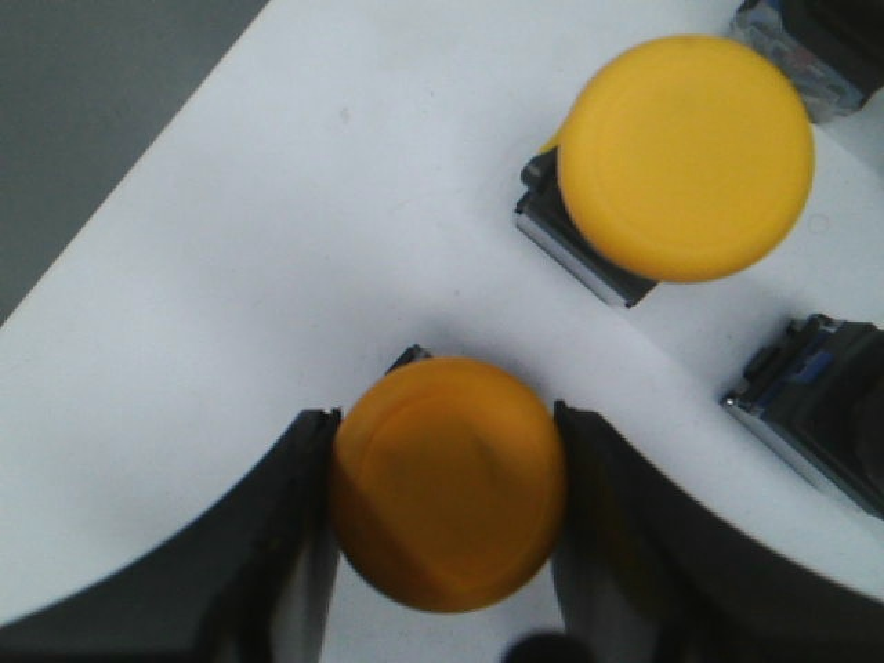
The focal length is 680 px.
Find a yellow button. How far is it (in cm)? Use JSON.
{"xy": [446, 496], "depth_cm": 10.4}
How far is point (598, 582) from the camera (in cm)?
9.6
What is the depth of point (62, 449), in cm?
18.2
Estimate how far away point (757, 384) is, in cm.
15.9
